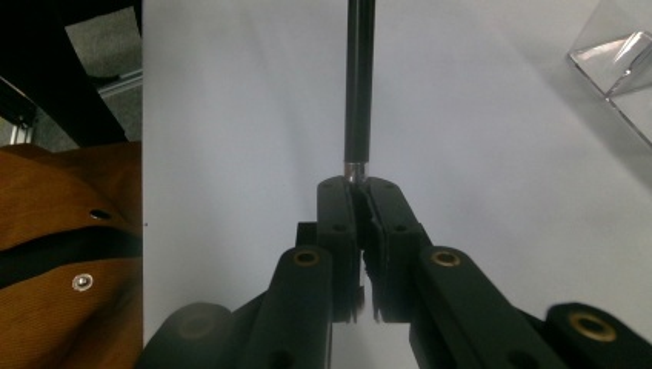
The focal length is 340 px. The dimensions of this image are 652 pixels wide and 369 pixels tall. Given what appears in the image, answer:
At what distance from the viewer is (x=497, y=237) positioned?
0.575 feet

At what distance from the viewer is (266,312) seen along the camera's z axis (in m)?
0.055

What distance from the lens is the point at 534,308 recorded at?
0.517 feet

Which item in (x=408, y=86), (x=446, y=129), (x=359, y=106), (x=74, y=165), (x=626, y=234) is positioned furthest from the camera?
(x=74, y=165)

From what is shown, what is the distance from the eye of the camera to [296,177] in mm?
210

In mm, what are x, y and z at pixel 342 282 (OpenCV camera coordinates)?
(4, 22, 73)

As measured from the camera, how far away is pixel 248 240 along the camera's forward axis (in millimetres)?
195

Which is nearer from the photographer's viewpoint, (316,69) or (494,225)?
(494,225)

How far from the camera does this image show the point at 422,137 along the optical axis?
0.693 ft

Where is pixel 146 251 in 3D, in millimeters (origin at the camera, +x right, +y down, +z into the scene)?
(-107, 41, 200)

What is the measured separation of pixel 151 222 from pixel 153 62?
0.502 ft

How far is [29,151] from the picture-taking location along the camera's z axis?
1.131 feet

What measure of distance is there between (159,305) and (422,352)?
0.538 ft

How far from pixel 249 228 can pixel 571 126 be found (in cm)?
20.2

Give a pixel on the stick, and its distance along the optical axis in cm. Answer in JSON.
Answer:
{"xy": [359, 85], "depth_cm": 7.9}

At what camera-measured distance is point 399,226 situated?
0.074 metres

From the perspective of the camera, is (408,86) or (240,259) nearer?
(240,259)

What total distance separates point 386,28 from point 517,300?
0.693 ft
